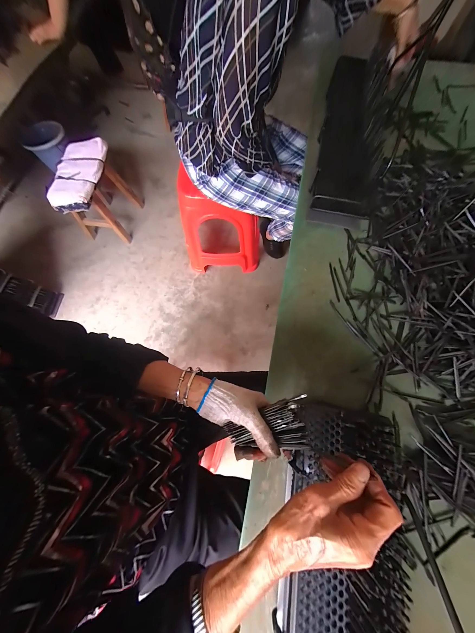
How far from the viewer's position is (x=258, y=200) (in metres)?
0.703

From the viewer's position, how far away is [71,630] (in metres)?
0.176

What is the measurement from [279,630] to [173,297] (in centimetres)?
113.5

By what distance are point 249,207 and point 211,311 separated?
571 mm

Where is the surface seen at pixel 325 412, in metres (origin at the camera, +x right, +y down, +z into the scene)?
(0.147, 0.161, 0.344)

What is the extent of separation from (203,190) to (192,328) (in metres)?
0.659

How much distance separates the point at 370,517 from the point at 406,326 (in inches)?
16.22

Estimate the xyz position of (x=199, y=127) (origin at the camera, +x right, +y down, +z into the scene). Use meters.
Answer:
(-0.113, -0.563, 0.614)

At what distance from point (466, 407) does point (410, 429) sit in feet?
0.414

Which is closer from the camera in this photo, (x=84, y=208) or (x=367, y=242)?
(x=367, y=242)

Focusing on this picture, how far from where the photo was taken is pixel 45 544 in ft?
0.553

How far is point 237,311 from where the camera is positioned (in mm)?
1133

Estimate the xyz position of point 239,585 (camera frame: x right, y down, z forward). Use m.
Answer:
(0.002, 0.276, 0.211)

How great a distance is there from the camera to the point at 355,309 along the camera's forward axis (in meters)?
0.492

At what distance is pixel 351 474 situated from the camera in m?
0.222

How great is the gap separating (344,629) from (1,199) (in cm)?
251.2

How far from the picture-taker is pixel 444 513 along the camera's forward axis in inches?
14.43

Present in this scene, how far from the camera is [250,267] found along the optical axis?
1.227 metres

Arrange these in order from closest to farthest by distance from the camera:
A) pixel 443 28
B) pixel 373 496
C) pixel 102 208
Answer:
pixel 373 496 < pixel 102 208 < pixel 443 28

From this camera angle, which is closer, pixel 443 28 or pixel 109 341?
pixel 109 341

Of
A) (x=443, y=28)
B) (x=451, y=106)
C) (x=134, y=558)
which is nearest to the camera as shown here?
(x=134, y=558)

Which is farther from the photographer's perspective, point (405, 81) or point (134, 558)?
point (405, 81)

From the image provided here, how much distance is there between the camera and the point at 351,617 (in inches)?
10.54
